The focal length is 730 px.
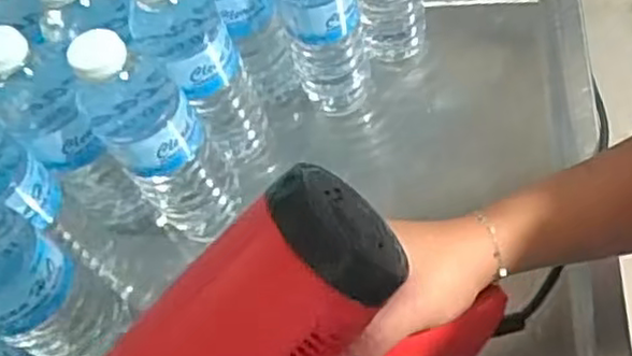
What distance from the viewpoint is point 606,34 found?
5.689 feet

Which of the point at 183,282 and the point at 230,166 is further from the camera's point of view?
the point at 230,166

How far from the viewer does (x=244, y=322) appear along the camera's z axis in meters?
0.303

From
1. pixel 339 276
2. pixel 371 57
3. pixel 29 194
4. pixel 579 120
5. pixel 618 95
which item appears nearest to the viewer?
pixel 339 276

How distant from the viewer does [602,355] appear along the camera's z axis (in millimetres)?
621

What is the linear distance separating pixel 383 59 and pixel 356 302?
0.398 m

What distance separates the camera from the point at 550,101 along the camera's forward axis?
2.048 feet

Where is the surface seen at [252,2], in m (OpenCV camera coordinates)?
(-0.047, -0.134, 0.564)

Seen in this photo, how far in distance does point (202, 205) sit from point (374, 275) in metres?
0.309

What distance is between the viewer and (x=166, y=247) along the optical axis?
0.625m

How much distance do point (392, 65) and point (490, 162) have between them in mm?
135

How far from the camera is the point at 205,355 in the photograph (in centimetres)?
30.7

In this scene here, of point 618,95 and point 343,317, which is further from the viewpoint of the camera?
point 618,95

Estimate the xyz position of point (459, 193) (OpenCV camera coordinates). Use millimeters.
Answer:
(119, 13, 600)

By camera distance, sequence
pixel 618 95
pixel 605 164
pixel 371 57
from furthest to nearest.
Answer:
pixel 618 95 → pixel 371 57 → pixel 605 164

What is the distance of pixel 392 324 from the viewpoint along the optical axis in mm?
361

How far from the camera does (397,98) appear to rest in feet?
2.162

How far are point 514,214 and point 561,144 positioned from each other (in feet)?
0.734

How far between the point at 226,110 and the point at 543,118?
0.879 ft

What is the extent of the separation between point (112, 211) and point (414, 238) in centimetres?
31.3

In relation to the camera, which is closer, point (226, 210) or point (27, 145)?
point (27, 145)

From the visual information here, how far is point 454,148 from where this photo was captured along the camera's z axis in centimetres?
62.3

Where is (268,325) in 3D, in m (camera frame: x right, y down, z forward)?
(-0.016, 0.056, 0.303)
